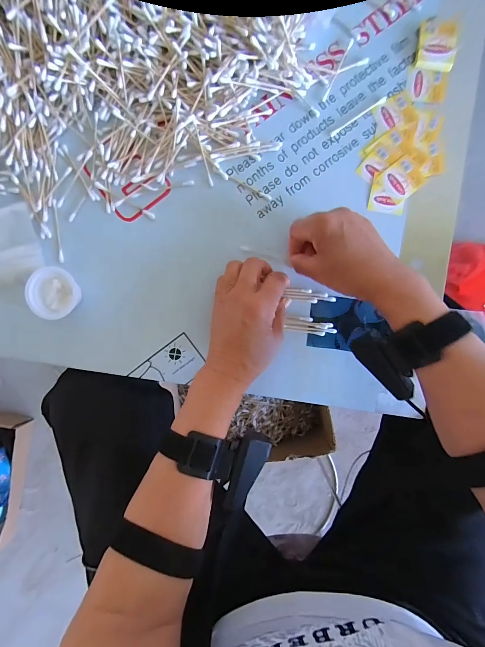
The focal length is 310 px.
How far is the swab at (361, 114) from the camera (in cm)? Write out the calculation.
Opposite edges: (329, 135), (387, 97)
Real size ≈ 7.8 cm
Apparent size = sqrt((387 - 329)^2 + (135 - 97)^2) = 69 px
Distance from the camera = focal length * real size / apparent size = 310 * 7.8 / 69 = 35.0 cm
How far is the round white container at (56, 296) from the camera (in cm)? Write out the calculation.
Opposite edges: (24, 293), (81, 293)
Real size ≈ 6.4 cm
Apparent size = 81 - 24 = 57 px
Distance from the camera = focal length * real size / apparent size = 310 * 6.4 / 57 = 34.8 cm
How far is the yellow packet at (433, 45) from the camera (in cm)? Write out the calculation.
Opposite edges: (435, 18), (435, 72)
Real size ≈ 5.9 cm
Apparent size = 72 - 18 = 54 px
Distance from the camera = focal length * real size / apparent size = 310 * 5.9 / 54 = 33.9 cm
